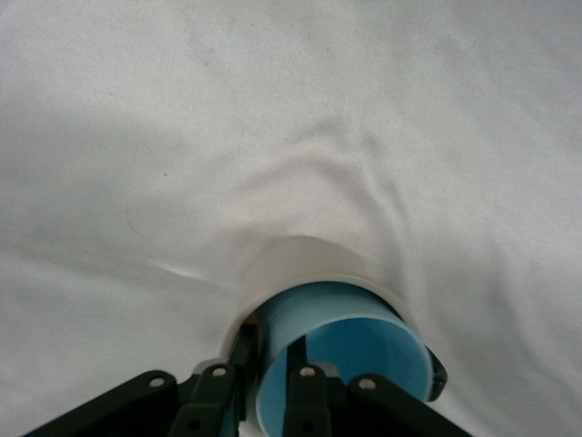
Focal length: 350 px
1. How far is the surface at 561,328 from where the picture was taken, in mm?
265
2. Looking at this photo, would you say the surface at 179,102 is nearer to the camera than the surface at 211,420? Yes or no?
No.
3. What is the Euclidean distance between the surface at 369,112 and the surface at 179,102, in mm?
118
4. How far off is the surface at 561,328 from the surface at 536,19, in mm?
218
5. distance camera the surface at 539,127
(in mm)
234
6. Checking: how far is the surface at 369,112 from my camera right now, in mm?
223
